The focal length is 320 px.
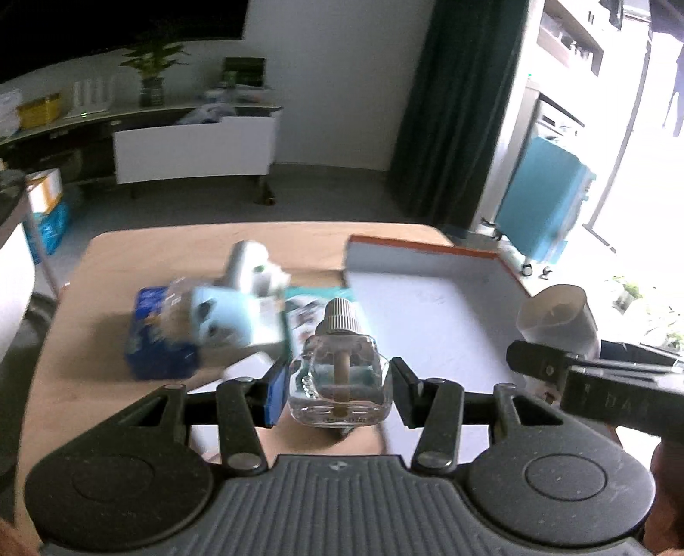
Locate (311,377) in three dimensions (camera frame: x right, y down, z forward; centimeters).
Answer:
(-1.2, 3.9, 12.2)

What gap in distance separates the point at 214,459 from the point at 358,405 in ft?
0.426

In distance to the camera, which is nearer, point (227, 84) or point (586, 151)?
point (227, 84)

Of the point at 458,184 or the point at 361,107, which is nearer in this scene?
the point at 458,184

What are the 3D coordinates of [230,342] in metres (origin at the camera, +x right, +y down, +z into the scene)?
(-0.082, 0.046, 0.221)

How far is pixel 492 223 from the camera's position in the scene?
161.3cm

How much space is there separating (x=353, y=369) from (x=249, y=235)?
336 mm

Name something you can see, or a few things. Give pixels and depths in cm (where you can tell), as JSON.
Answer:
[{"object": "clear glass refill bottle", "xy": [340, 377]}, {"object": "wooden table", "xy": [140, 256], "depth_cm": 34.1}, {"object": "blue packet", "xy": [157, 343], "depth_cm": 21.7}]

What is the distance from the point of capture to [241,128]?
98.2 cm

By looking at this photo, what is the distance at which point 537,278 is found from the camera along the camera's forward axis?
4.273 feet

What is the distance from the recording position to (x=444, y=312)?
35.9 cm

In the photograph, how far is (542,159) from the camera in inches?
46.29

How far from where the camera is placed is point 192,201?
4.014 feet

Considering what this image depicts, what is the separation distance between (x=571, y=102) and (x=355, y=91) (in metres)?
1.813

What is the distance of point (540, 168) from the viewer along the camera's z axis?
3.880 feet

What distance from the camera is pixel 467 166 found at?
3.724ft

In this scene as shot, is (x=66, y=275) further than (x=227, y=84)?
No

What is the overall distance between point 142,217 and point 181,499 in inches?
51.58
